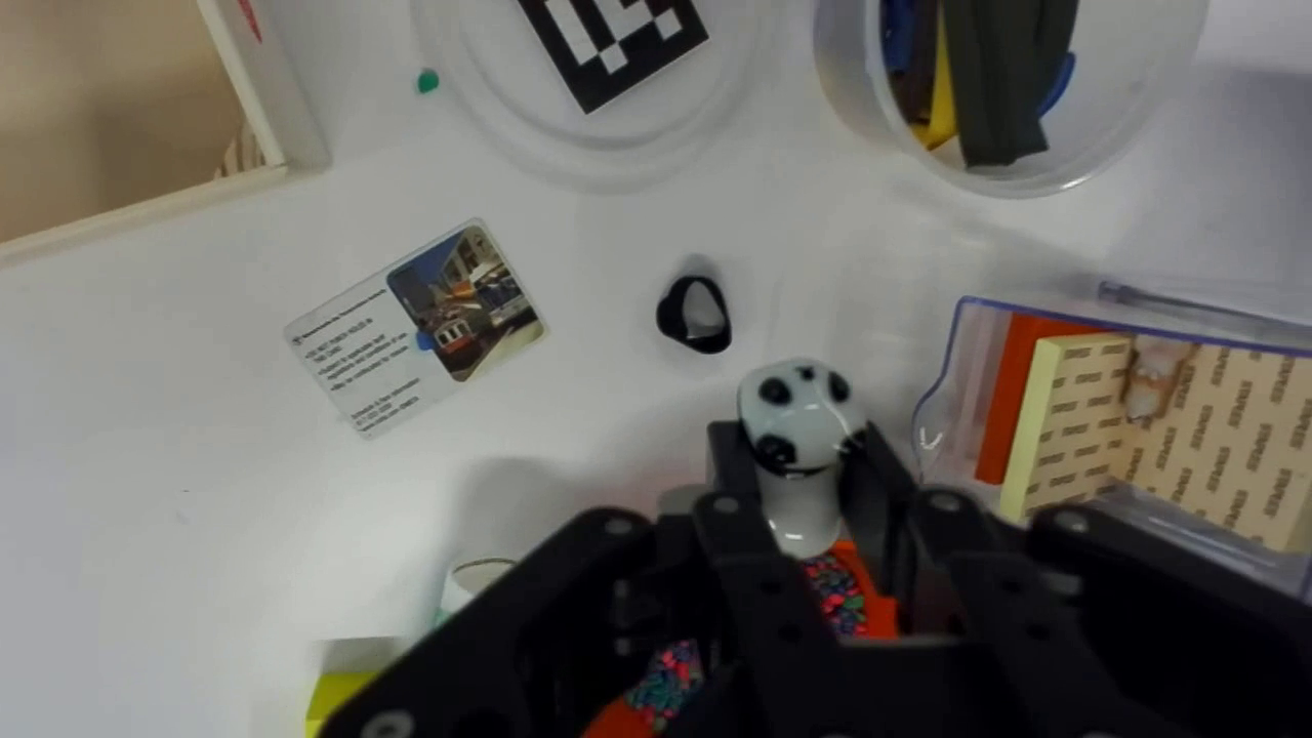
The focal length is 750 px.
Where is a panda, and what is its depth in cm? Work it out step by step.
Pixel: (800, 413)
Endpoints: (780, 363), (823, 470)
Apparent size = √((823 - 780)² + (470 - 363)²) = 115 px
Physical size ≈ 2.6 cm
Depth = focal length · physical size / apparent size = 750 · 2.6 / 115 = 17.0 cm
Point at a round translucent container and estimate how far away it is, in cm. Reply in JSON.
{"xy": [1136, 34], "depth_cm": 25.4}
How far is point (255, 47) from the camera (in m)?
0.227
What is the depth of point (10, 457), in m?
0.277
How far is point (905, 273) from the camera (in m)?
0.326
